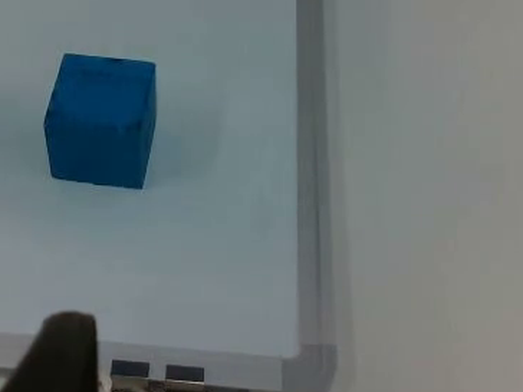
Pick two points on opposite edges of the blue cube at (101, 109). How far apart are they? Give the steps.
True size ≈ 6.8 cm
Edges: (93, 184), (107, 57)
Size in the image = sqrt((107 - 93)^2 + (184 - 57)^2) = 128 px
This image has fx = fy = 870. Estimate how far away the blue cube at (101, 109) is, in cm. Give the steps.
Distance from the camera = focal length * true size / size in the image = 870 * 6.8 / 128 = 46.2 cm
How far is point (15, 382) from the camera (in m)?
0.096
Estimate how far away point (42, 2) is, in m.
0.564
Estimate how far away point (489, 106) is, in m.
0.496
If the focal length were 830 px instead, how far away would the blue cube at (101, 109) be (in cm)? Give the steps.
Distance from the camera = focal length * true size / size in the image = 830 * 6.8 / 128 = 44.1 cm
